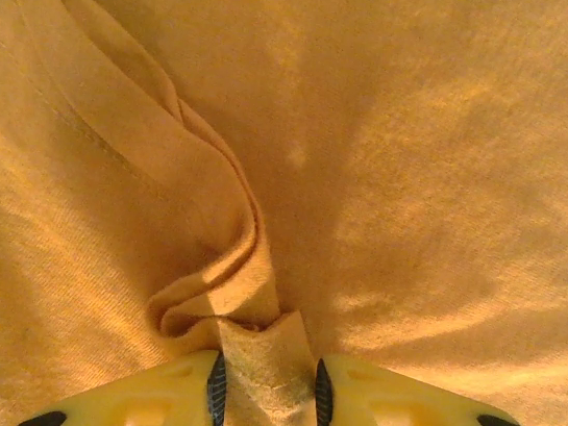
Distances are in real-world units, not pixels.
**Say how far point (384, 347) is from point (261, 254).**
approx 38 mm

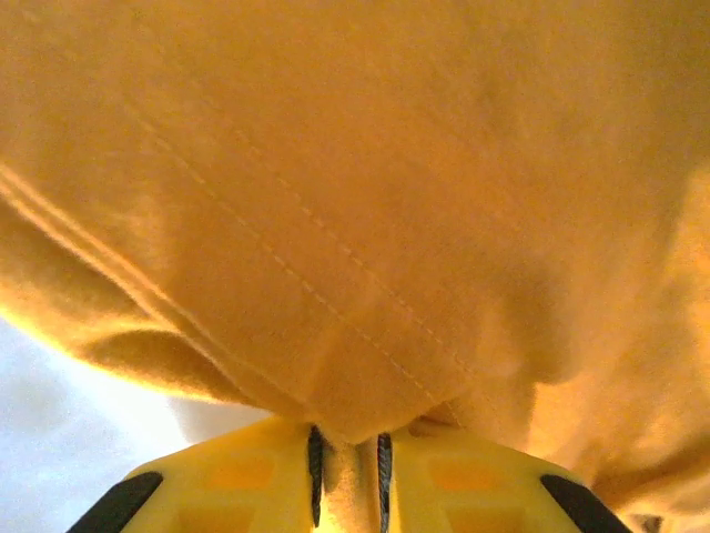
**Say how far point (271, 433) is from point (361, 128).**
approx 55 mm

